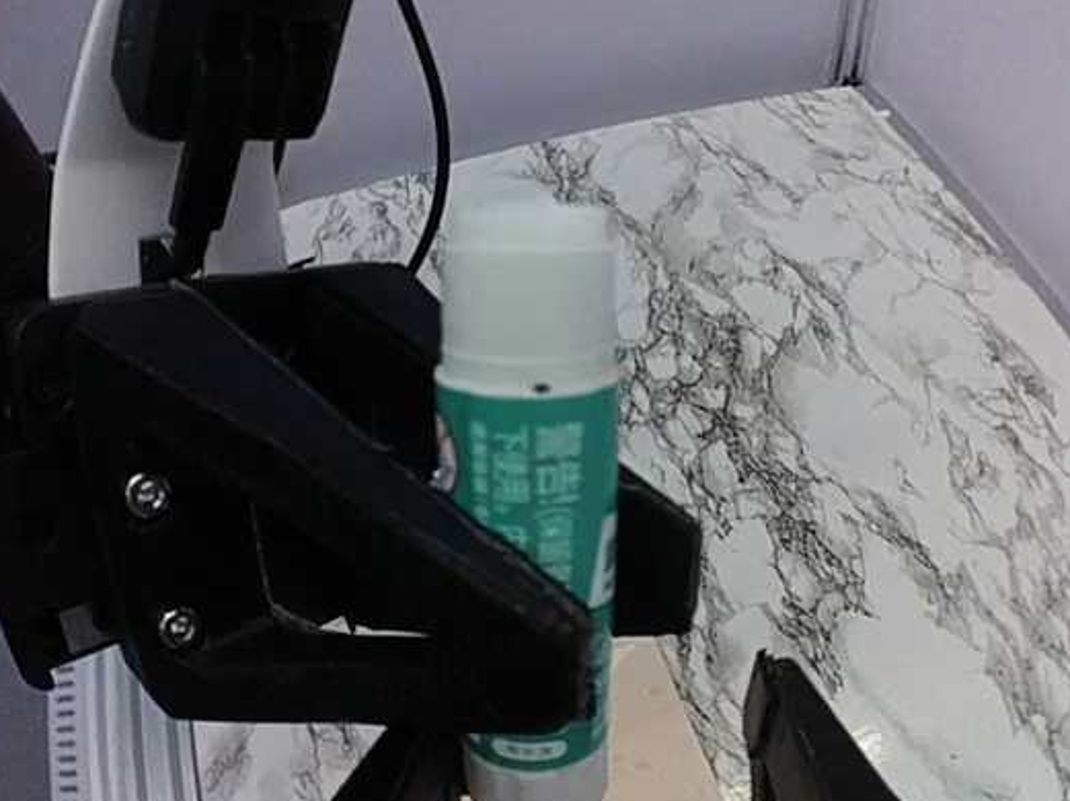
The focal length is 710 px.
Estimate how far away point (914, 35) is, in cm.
63.9
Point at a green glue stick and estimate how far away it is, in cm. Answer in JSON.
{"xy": [526, 374], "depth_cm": 6.5}
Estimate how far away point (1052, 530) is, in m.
0.401
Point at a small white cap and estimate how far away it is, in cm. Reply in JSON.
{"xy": [526, 261], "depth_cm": 6.4}
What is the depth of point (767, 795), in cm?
8.3
